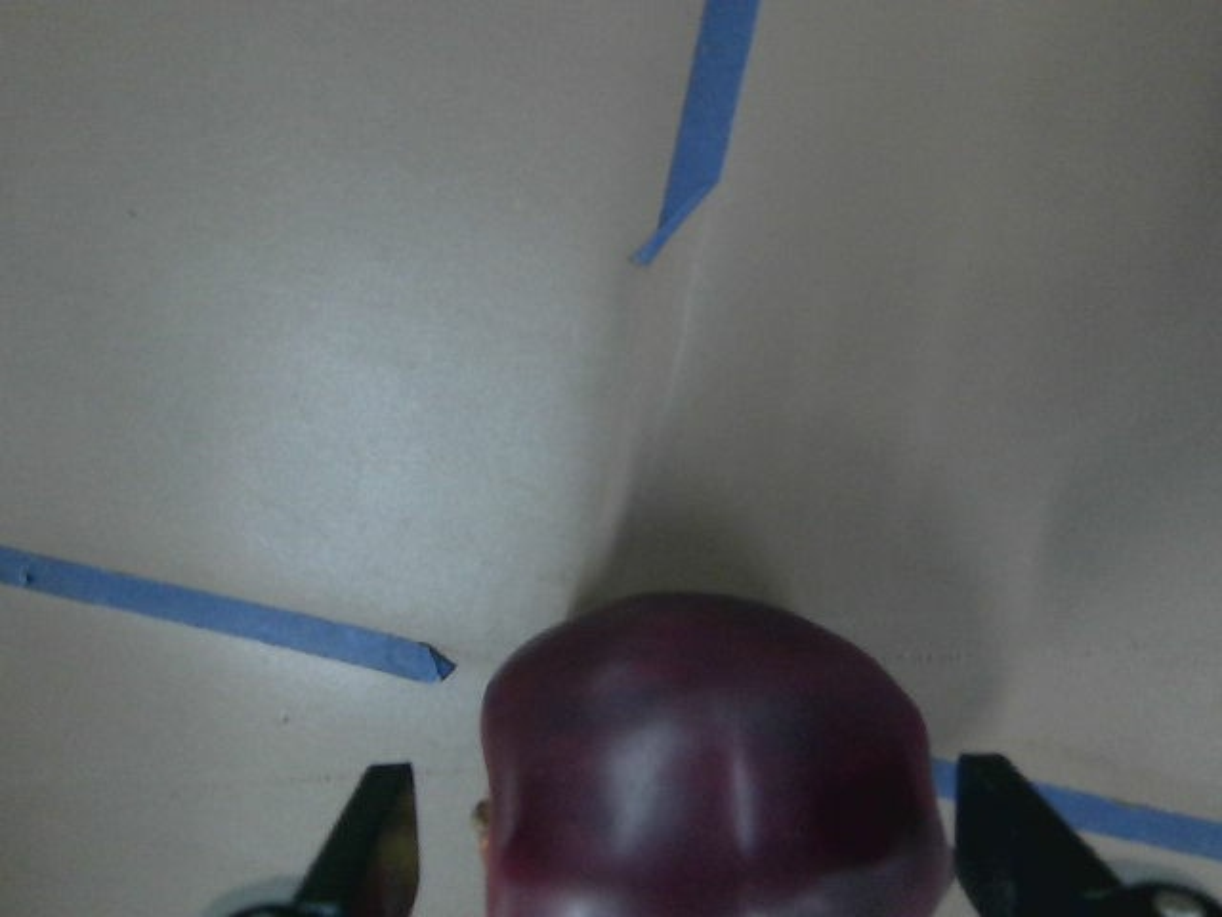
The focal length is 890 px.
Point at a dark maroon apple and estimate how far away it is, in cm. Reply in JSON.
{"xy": [701, 755], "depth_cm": 14.2}
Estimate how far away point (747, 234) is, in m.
0.175
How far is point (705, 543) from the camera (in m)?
0.193
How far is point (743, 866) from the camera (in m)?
0.137
